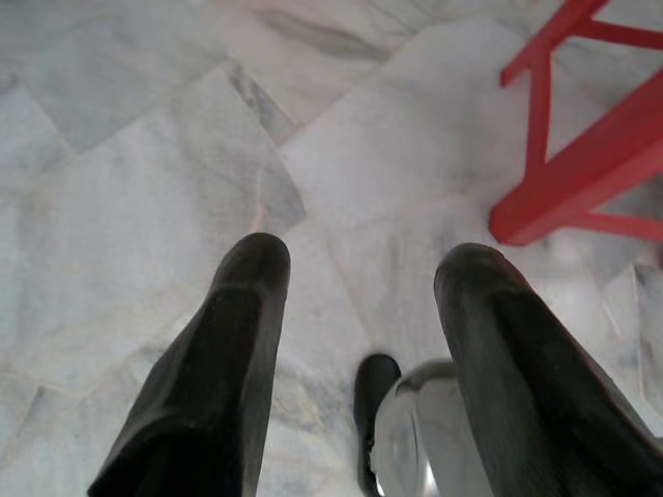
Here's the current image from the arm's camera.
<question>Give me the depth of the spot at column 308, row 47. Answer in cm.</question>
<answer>78.1 centimetres.</answer>
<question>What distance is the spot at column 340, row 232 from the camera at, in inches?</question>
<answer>27.0 inches.</answer>
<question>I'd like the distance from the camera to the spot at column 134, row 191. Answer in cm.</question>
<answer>70.0 centimetres.</answer>
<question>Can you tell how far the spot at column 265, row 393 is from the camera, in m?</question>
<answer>0.082 metres.</answer>
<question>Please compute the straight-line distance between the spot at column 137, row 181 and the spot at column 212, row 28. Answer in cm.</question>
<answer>33.7 centimetres.</answer>
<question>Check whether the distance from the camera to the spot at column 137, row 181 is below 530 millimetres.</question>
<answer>Nope.</answer>
